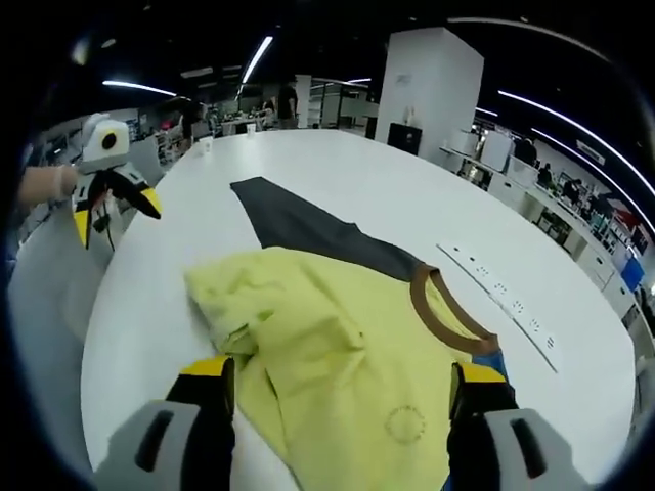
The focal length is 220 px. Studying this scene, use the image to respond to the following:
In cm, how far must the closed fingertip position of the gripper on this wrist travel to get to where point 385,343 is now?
7.1

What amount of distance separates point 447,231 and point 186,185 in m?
0.65

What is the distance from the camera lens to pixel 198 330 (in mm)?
174

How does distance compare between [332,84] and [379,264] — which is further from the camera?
[332,84]

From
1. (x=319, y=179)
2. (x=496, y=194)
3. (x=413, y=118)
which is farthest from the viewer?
(x=413, y=118)

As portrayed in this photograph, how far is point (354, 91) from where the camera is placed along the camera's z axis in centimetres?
433.2

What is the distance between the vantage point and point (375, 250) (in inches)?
11.78

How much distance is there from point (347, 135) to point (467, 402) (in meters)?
1.58

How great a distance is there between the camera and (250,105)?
13.367 ft

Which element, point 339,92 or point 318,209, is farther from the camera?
point 339,92

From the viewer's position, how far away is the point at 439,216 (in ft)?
1.42

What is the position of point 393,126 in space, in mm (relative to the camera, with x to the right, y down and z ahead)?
(668, -1662, 2216)

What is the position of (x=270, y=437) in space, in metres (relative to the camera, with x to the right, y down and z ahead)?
(-0.048, 0.124, 0.109)

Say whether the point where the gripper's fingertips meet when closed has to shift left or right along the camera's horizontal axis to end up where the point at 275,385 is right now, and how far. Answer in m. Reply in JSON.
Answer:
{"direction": "left", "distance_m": 0.060}

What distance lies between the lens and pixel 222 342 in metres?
0.14

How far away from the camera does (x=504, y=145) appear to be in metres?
1.42

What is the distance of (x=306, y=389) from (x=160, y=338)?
0.16m

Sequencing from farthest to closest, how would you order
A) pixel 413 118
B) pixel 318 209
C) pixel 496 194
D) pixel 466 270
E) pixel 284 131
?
pixel 413 118 → pixel 496 194 → pixel 284 131 → pixel 318 209 → pixel 466 270

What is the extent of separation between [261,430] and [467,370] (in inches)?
5.56

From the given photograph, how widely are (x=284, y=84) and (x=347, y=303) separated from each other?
6.12m

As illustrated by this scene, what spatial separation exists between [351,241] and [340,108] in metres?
5.72

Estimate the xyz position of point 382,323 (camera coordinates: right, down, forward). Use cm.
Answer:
(4.3, 6.1, 20.4)

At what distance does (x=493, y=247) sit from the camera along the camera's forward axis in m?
0.37

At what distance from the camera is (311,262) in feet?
0.87

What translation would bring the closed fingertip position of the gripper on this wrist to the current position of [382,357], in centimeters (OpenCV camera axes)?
(2.7, 3.0, 4.8)

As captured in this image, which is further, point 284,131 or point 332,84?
point 332,84

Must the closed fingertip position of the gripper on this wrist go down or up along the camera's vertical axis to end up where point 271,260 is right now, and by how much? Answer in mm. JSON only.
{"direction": "up", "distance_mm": 57}
